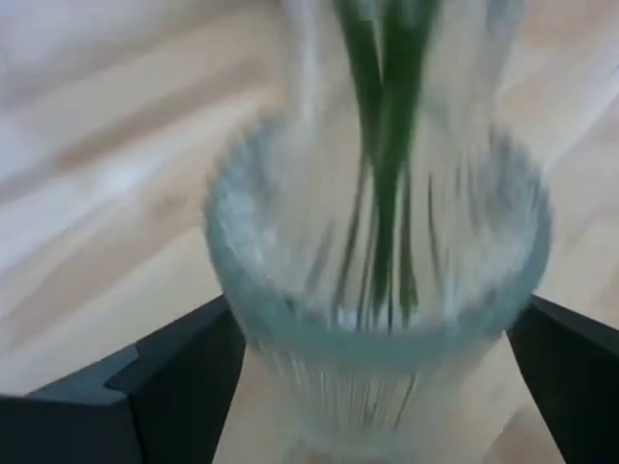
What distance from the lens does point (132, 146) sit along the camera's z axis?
0.207 m

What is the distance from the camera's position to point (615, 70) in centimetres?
22.0

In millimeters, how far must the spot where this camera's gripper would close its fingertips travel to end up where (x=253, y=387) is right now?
58

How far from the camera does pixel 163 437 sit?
67 millimetres

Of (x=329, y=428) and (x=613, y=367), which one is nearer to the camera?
(x=613, y=367)

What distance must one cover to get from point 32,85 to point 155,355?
0.230 metres

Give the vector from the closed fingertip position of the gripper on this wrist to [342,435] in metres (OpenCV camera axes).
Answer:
(-0.009, 0.040, 0.015)

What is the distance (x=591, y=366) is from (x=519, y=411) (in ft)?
0.224

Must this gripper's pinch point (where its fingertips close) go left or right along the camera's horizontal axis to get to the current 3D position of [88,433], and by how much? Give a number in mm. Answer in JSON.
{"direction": "left", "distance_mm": 44}

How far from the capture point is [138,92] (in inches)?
9.04

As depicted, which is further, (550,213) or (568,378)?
(550,213)

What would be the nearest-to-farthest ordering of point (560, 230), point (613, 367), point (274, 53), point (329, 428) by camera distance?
point (613, 367), point (329, 428), point (560, 230), point (274, 53)

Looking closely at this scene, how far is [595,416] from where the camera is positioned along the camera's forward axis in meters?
0.071

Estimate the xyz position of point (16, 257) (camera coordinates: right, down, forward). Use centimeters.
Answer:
(-11.7, 1.0, 17.5)

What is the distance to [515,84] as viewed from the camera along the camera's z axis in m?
0.218

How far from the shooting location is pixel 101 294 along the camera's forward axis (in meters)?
0.163

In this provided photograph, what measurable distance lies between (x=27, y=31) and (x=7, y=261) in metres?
0.171

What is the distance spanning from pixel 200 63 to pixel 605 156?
216 mm

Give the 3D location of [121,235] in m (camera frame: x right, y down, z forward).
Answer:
(-0.077, 0.001, 0.178)

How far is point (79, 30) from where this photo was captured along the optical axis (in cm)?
26.6

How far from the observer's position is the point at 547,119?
20.2 centimetres

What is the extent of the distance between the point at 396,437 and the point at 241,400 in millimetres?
51

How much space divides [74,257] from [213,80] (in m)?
0.118

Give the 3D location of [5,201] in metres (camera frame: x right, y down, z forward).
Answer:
(-0.133, -0.013, 0.192)

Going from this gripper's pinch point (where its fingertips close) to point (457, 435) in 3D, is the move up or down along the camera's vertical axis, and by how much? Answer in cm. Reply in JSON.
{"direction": "down", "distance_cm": 4.4}

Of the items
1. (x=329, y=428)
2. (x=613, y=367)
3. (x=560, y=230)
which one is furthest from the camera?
(x=560, y=230)

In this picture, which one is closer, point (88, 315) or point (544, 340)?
point (544, 340)
